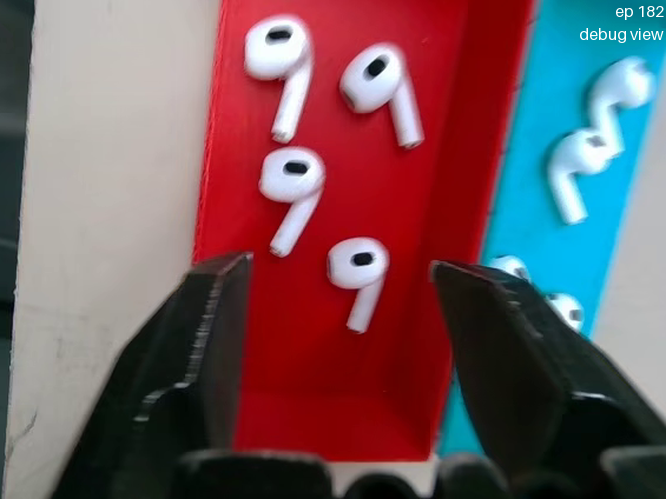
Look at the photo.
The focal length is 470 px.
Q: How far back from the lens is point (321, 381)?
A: About 15.6 cm from the camera.
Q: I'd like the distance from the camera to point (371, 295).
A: Roughly 14.9 cm.
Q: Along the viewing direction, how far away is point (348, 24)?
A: Roughly 13.3 cm from the viewpoint.
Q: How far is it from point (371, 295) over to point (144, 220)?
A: My estimate is 7.3 cm.
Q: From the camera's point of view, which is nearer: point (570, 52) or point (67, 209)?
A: Point (67, 209), by the look of it.
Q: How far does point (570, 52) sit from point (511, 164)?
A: I'd say 4.0 cm.
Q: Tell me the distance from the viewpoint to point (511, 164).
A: 15.6 cm or so.
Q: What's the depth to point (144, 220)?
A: That's 13.4 cm.
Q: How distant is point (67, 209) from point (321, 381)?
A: I'd say 9.5 cm.
